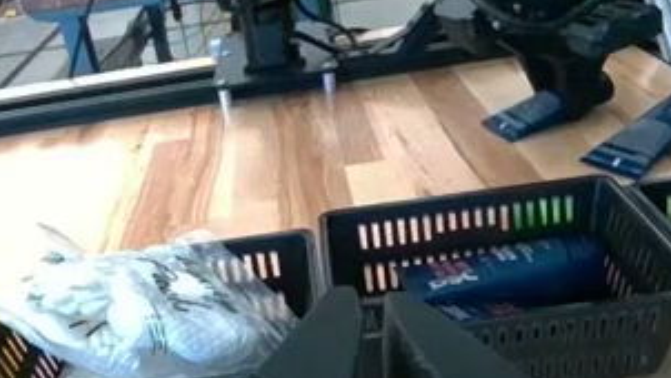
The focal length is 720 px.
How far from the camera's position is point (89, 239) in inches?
20.33

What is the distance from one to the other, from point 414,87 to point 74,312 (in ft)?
1.586

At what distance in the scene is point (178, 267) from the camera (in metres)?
0.325

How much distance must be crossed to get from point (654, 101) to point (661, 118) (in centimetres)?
8.2

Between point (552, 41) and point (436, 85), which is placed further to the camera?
point (436, 85)

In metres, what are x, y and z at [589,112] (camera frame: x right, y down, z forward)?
(0.208, -0.062, 0.600)

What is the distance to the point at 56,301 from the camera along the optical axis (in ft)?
0.969

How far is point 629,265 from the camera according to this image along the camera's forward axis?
0.350 meters

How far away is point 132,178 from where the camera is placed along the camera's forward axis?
60.5cm

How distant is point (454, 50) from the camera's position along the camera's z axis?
0.759 metres

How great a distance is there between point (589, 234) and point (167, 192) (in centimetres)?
32.7

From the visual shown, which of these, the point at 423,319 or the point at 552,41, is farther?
the point at 552,41

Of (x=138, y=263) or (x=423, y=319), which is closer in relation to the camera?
(x=423, y=319)

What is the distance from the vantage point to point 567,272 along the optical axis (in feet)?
1.193

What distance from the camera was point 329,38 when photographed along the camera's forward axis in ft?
2.672

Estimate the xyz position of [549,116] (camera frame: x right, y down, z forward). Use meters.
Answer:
(0.169, -0.057, 0.578)

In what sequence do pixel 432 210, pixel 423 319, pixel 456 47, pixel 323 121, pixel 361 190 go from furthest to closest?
pixel 456 47, pixel 323 121, pixel 361 190, pixel 432 210, pixel 423 319

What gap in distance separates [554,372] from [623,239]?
85mm

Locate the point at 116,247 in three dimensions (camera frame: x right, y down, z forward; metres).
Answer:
(-0.153, 0.041, 0.497)

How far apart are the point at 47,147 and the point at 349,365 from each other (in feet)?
2.274

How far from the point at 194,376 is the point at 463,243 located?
17.2cm

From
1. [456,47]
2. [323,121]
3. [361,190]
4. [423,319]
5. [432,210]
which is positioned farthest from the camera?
[456,47]

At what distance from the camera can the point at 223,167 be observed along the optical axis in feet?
1.967
